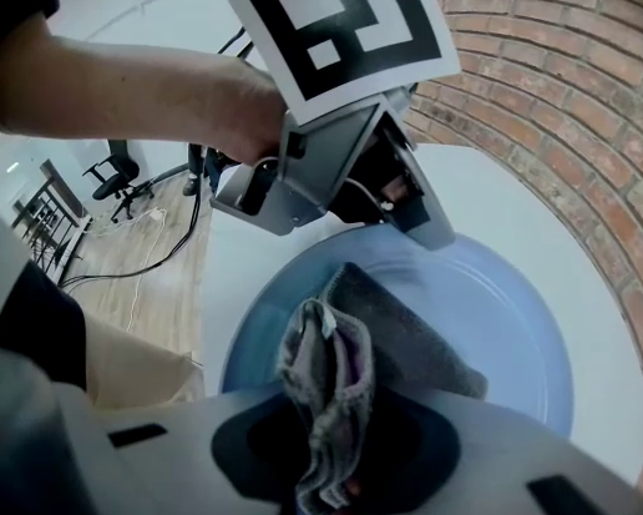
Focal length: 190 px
the depth at pixel [269, 331] in cm? 12.0
Give me the range from the camera to pixel [466, 163]. Use cm. 31.7
Give the depth of pixel [419, 146] relative to the camera. Use cm. 35.2
Range to pixel [509, 273] in cm? 11.9
